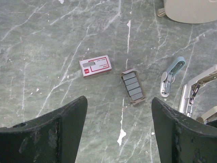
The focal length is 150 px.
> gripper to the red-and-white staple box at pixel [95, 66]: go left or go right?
left
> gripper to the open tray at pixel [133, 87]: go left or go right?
right
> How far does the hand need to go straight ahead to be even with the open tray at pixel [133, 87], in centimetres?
roughly 14.2 centimetres
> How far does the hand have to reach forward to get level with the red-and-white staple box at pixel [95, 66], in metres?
roughly 0.162 metres
